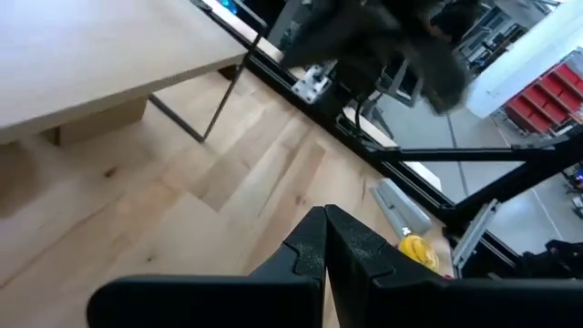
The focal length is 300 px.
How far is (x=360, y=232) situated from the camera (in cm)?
8.0

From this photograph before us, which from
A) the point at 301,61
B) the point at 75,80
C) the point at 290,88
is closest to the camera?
the point at 75,80

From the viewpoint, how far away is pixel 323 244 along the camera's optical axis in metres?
0.074

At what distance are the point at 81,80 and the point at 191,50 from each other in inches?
4.16

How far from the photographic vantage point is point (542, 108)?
169.57 inches

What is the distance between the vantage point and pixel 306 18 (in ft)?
0.703

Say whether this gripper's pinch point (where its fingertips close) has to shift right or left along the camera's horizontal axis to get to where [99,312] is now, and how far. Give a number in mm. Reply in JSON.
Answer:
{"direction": "left", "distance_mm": 34}

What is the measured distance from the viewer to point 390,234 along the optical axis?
507 millimetres

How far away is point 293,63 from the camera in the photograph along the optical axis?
0.725ft

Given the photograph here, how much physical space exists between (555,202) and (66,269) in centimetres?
554.3

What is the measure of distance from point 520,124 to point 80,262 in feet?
18.661

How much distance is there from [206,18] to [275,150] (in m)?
0.223

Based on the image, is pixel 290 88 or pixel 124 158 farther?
pixel 290 88

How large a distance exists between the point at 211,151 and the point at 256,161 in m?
0.068

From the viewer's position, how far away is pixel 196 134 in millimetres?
408

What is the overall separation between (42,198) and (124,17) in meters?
0.172

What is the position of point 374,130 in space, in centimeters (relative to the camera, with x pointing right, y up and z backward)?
(20.4, 9.0, -73.8)

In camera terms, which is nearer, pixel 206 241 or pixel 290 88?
pixel 206 241

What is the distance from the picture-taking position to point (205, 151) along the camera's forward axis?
39.8 cm

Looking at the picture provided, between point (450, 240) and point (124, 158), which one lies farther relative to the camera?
point (450, 240)

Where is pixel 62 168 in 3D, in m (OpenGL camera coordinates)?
(-0.223, -0.001, -0.282)

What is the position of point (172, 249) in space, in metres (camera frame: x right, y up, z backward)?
(-0.120, -0.082, -0.292)

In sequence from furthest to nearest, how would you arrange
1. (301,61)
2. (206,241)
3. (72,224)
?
(206,241), (72,224), (301,61)

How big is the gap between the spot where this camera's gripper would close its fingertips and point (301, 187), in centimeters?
35.0

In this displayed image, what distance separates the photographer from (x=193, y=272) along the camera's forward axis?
0.289 m

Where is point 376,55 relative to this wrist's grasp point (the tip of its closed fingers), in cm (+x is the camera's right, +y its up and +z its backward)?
(4.8, 9.7, -9.6)

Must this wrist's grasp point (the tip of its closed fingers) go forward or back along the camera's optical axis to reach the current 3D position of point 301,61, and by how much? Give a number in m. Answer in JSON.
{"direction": "forward", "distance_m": 0.109}
